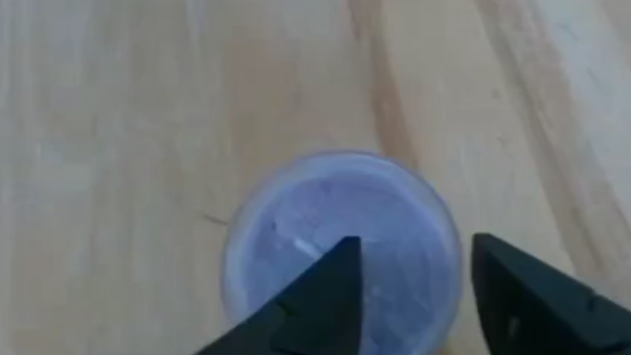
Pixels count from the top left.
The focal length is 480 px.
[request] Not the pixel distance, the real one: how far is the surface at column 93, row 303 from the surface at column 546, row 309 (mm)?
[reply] 129
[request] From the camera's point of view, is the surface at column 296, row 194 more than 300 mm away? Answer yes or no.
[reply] no
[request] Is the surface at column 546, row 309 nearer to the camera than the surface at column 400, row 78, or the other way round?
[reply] surface at column 546, row 309
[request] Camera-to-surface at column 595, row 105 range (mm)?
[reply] 156
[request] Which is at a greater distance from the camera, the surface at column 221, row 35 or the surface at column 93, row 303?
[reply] surface at column 221, row 35
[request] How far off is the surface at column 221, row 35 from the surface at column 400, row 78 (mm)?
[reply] 68
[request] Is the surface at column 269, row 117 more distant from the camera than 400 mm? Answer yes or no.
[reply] no
